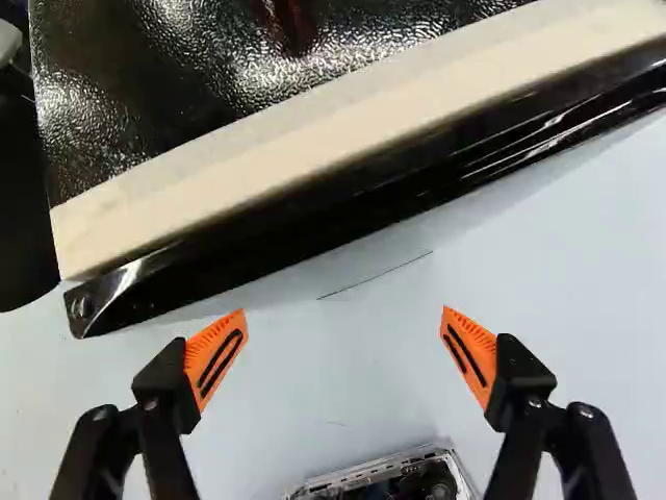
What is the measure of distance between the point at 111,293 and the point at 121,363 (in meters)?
1.162

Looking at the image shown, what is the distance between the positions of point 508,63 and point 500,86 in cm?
1.6

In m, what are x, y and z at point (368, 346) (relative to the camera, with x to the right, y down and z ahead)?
(0.094, 0.307, 0.893)

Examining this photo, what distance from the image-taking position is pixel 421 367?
869 mm

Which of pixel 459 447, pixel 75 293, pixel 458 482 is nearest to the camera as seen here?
pixel 75 293

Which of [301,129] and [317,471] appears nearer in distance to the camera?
[301,129]

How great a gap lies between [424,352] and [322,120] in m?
0.889

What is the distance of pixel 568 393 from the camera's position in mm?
817

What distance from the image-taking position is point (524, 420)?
9.8 cm

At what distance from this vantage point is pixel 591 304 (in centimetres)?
85.3

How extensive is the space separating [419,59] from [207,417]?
1.160m

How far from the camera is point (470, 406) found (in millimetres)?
836

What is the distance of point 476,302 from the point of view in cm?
88.1

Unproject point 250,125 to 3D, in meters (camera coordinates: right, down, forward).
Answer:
(-0.054, -0.080, 0.145)

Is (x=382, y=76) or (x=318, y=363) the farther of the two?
(x=318, y=363)

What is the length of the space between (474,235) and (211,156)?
94.5 cm

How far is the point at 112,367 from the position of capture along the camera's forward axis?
3.138 feet

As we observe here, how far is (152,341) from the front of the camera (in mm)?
958

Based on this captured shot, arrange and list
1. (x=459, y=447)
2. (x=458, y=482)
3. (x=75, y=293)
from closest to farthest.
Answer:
(x=75, y=293)
(x=458, y=482)
(x=459, y=447)

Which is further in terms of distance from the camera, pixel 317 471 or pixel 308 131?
pixel 317 471

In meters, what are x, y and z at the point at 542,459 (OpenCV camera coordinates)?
(0.654, 0.651, 0.784)

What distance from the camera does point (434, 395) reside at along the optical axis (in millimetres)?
853

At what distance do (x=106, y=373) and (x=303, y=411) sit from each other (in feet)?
2.622
